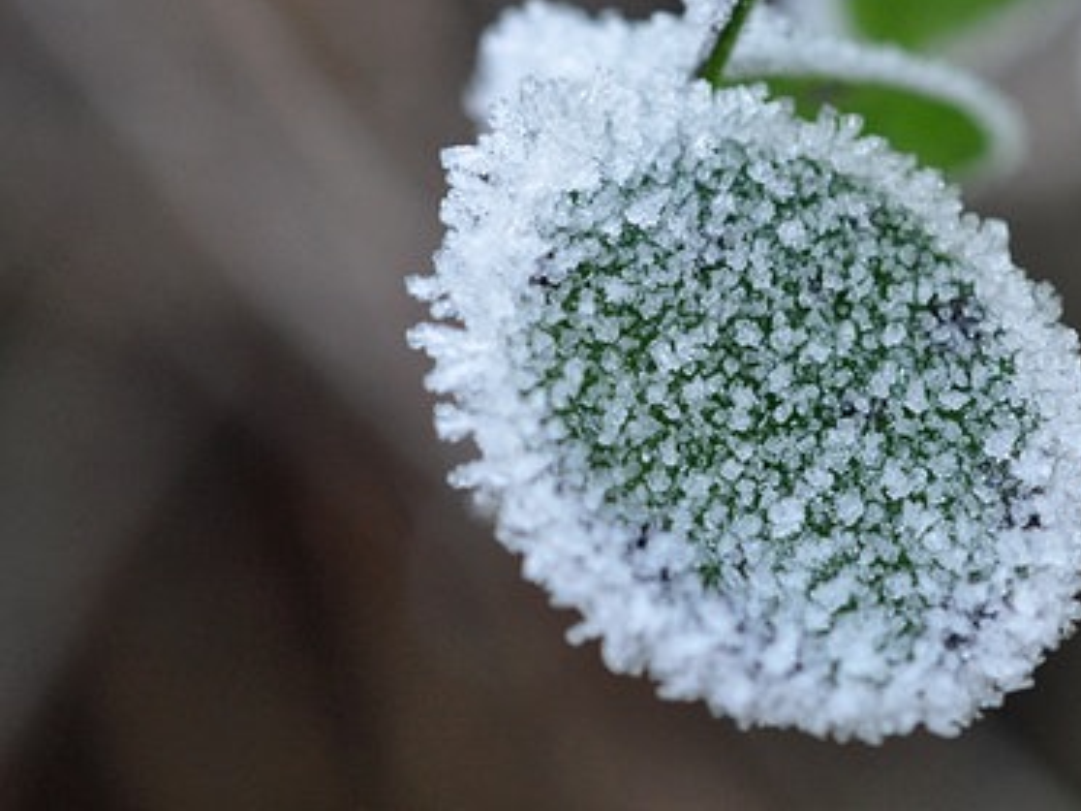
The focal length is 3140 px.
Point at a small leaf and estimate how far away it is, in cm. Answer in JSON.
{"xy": [884, 94], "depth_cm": 11.1}
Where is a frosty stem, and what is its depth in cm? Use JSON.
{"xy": [736, 13], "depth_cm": 9.3}
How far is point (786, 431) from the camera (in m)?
0.088
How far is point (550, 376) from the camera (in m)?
0.088
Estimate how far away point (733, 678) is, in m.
0.085
